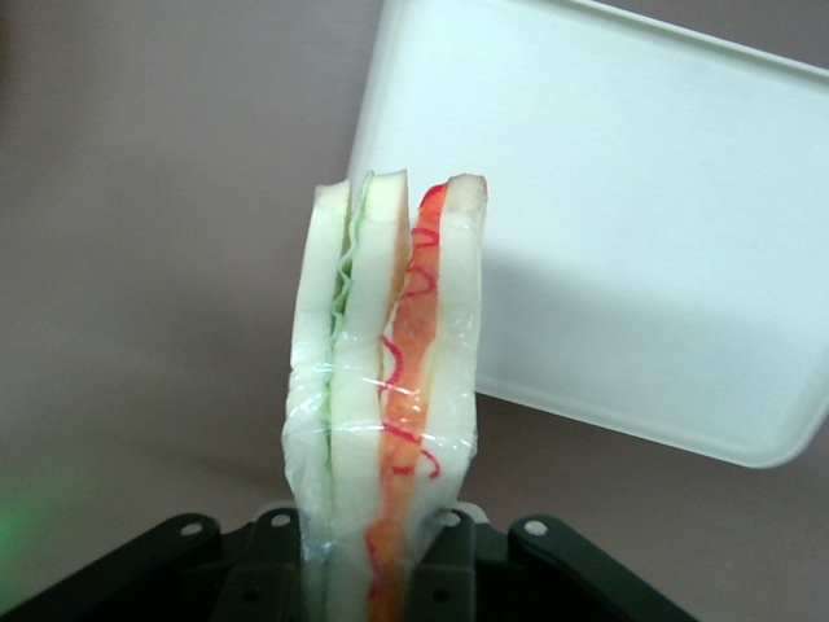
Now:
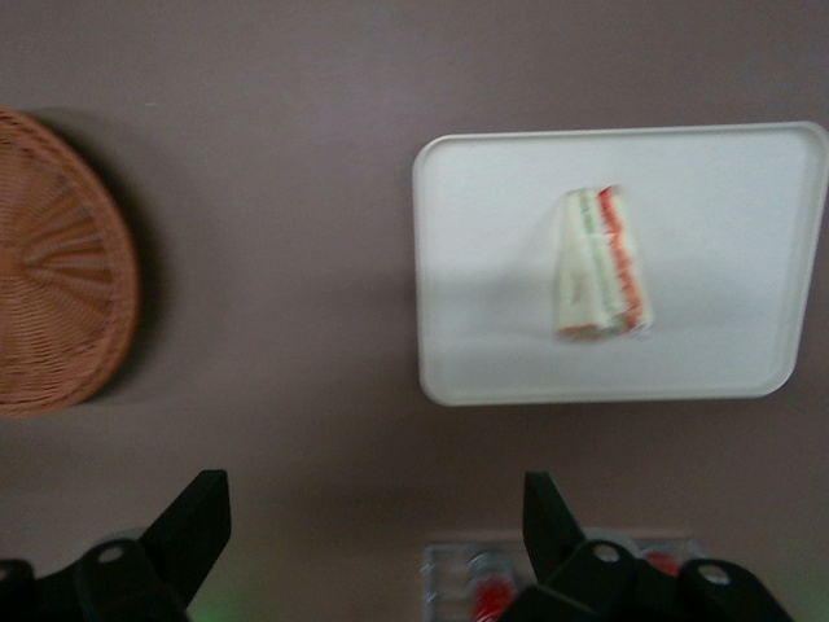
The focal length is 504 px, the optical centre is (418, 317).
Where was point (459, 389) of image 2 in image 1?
hidden
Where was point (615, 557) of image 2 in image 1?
on the gripper
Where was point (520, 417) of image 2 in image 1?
hidden
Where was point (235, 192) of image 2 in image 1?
out of view
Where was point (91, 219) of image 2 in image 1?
out of view
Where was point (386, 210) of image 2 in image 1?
[340, 54]
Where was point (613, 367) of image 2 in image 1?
[578, 374]
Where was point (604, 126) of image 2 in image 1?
[686, 28]
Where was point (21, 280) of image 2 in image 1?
out of view
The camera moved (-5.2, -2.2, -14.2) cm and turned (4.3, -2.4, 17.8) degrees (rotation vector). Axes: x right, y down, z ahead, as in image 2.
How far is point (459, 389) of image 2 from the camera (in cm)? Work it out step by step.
Match in image 1: hidden, so can't triangulate
Depth ≈ 52.1 cm
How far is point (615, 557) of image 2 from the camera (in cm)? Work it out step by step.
Match in image 1: it moves with the camera, so can't triangulate
Depth ≈ 10.1 cm
